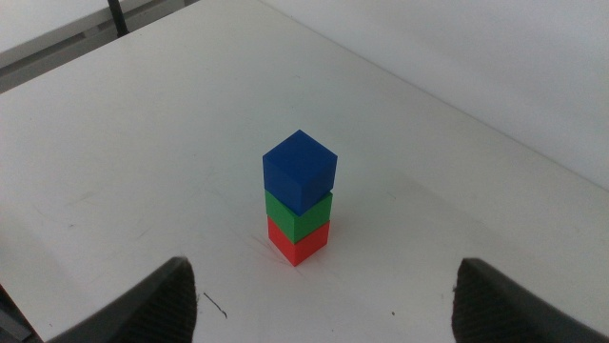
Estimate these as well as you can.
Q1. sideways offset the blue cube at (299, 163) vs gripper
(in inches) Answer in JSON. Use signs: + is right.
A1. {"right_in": -0.5}

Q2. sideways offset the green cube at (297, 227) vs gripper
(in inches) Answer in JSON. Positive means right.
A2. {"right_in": -0.6}

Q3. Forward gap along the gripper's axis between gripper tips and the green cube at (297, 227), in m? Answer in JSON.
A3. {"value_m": 0.285}

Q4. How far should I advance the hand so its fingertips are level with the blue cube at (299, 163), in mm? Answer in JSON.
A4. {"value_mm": 265}

